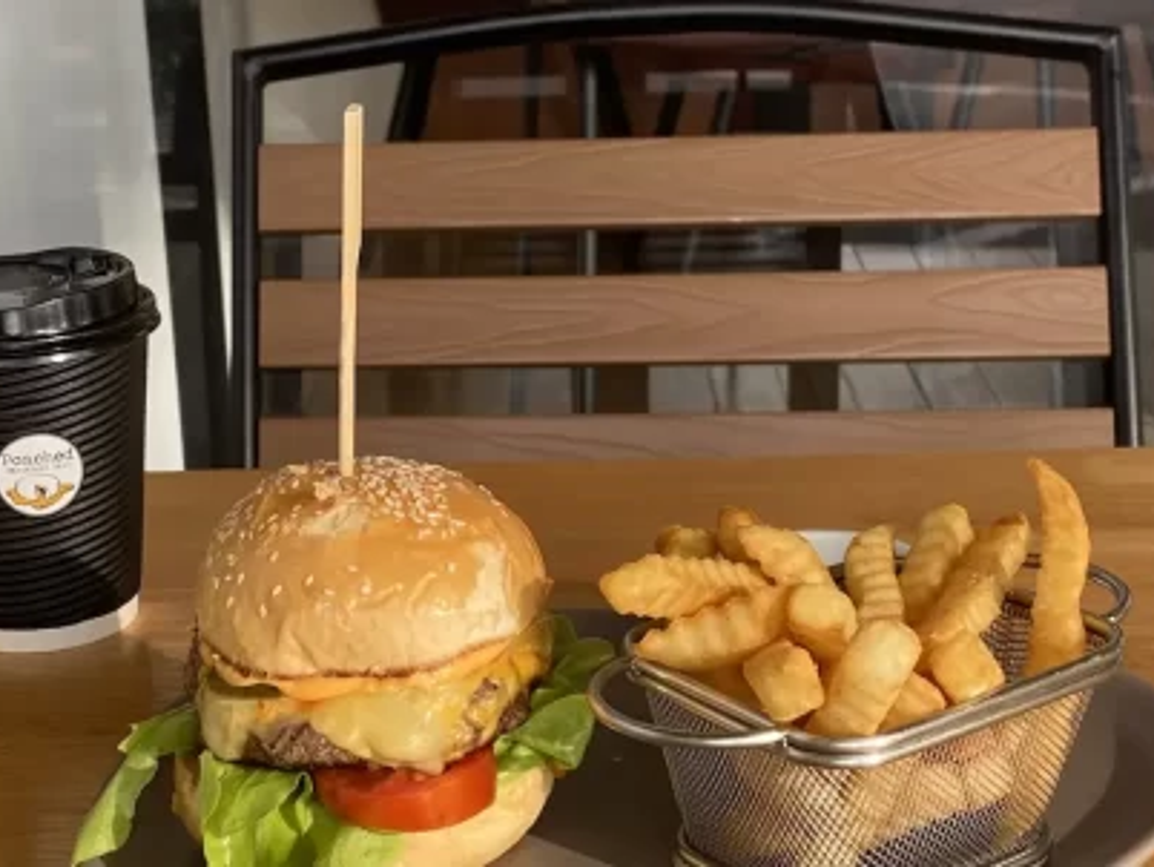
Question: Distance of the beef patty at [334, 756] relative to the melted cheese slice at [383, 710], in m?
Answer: 0.020 meters

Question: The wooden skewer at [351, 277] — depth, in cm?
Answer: 83.4 centimeters

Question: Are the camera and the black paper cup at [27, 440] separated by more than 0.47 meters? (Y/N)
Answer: Y

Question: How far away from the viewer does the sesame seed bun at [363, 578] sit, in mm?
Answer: 806 millimeters

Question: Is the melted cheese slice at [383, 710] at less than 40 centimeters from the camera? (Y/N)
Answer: N

